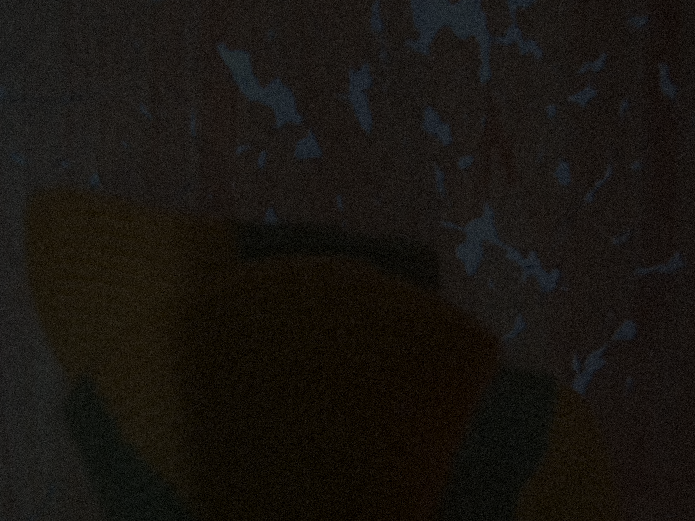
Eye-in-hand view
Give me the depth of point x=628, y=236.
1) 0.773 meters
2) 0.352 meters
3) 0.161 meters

3)

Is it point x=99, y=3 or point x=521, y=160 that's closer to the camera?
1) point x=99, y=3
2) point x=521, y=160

1)

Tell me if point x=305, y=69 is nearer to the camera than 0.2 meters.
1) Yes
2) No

1)

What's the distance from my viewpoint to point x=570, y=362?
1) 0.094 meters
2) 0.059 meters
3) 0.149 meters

3)

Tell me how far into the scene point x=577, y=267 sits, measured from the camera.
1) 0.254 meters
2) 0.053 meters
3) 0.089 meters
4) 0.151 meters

4)

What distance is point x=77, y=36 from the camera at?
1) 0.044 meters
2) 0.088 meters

2)

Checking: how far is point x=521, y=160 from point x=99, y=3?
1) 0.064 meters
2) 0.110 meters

2)

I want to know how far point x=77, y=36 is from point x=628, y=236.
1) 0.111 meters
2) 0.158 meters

2)

